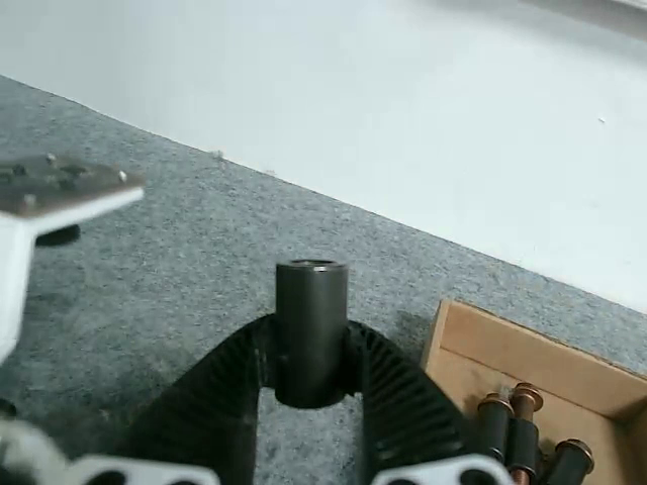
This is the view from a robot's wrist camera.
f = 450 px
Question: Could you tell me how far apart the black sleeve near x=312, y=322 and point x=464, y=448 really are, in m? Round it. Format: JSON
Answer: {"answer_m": 0.05}

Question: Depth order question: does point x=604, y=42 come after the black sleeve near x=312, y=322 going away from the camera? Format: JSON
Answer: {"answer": true}

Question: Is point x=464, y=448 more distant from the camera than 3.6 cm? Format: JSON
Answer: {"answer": true}

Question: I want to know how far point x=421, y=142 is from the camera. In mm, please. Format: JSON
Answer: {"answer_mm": 429}

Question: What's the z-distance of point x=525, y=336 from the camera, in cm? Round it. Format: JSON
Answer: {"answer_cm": 30}

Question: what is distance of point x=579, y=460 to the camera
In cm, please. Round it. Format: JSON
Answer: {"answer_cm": 25}

